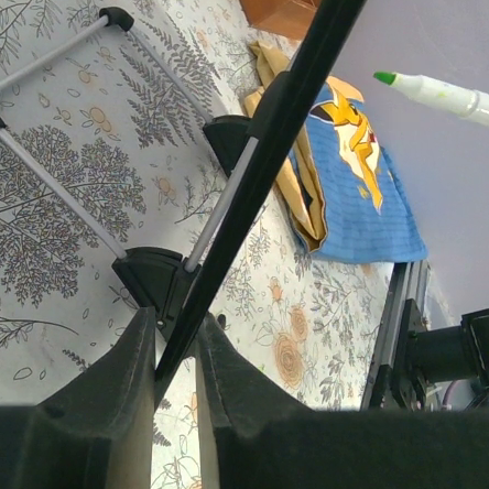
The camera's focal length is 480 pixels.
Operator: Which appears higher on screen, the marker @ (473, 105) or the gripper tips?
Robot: the marker @ (473, 105)
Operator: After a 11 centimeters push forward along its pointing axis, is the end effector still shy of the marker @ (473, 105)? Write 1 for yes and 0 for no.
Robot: 0
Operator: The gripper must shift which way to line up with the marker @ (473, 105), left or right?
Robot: right
